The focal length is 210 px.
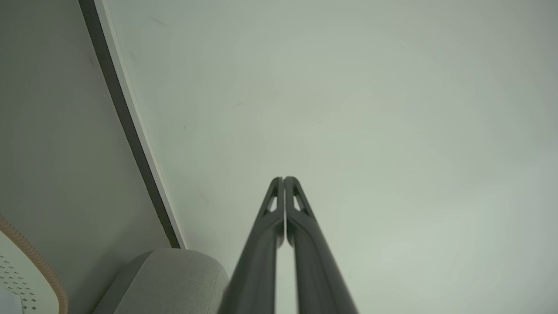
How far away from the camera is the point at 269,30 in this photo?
0.520m

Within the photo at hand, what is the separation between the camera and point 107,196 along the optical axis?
1.980 feet

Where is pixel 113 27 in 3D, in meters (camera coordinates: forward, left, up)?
(0.518, 0.422, 0.353)

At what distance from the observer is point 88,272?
540 mm

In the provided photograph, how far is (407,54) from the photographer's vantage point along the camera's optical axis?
53.9cm

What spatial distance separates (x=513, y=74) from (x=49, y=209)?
1.203 metres

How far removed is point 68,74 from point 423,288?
160.5 centimetres

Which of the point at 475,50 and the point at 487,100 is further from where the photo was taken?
the point at 487,100

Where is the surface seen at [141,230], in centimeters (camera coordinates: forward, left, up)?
(75.8, 49.6, -23.2)

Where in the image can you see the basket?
(26, 257)

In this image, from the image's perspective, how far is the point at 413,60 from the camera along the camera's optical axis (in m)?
0.545

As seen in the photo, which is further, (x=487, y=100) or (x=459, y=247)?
(x=459, y=247)

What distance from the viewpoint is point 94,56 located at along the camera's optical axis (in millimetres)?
545

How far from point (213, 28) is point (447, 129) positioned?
0.724m

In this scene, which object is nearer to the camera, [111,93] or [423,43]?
[423,43]

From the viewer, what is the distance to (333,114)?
2.053ft

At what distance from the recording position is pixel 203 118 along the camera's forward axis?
25.27 inches

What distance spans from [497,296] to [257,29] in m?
1.746
